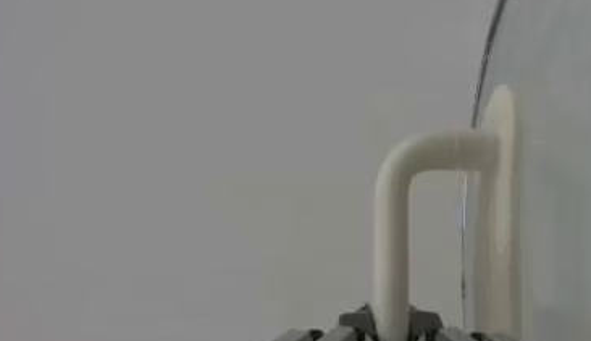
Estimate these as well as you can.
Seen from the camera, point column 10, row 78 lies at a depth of 599 millimeters.
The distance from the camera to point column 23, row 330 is 612 millimeters.
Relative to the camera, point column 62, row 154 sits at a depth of 597 millimeters.
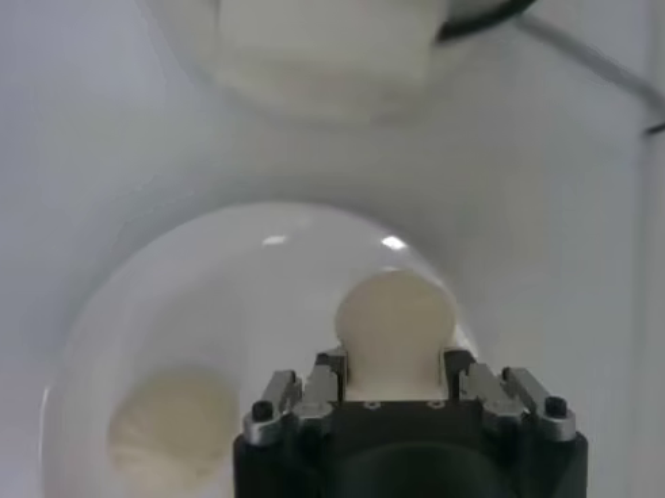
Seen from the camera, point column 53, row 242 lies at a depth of 325 millimeters.
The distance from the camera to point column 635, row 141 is 404 millimeters.
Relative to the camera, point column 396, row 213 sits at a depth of 365 millimeters.
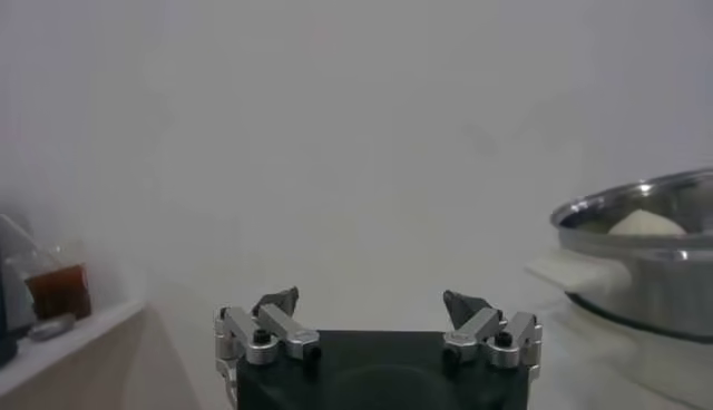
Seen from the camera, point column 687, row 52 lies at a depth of 611 millimeters.
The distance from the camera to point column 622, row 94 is 615 millimeters.
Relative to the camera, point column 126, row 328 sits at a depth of 651 millimeters.
